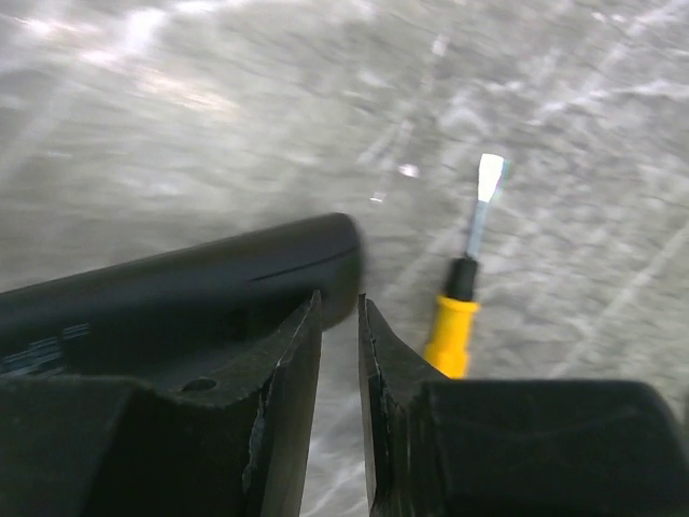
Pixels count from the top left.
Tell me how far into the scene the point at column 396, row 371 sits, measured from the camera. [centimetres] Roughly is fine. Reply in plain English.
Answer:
Around 8cm.
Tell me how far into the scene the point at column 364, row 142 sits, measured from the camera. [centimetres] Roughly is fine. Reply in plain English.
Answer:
Around 19cm.
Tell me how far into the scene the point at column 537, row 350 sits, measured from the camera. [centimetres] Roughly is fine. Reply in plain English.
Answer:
Around 23cm.
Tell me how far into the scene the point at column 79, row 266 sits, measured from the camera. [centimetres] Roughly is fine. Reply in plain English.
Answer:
Around 17cm.
